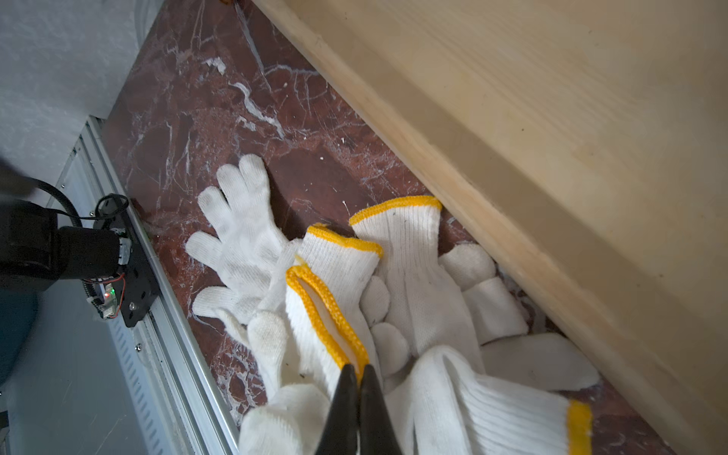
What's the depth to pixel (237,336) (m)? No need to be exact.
0.25 metres
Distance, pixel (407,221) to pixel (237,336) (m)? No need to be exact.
0.19 metres
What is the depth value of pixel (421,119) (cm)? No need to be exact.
20 centimetres
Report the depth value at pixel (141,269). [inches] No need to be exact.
13 inches
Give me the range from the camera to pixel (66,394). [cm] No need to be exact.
40 centimetres
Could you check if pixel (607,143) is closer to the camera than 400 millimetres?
Yes
